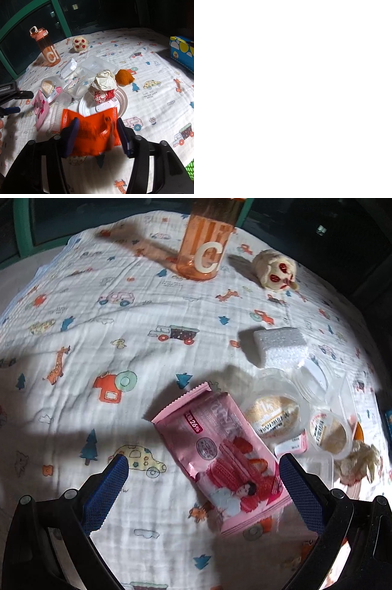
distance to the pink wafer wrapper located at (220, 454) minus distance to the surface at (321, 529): 10 centimetres
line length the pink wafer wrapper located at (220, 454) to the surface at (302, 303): 39 centimetres
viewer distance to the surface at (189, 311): 23 centimetres
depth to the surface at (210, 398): 15 centimetres
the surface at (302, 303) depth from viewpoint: 34 centimetres
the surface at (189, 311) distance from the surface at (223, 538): 26 centimetres
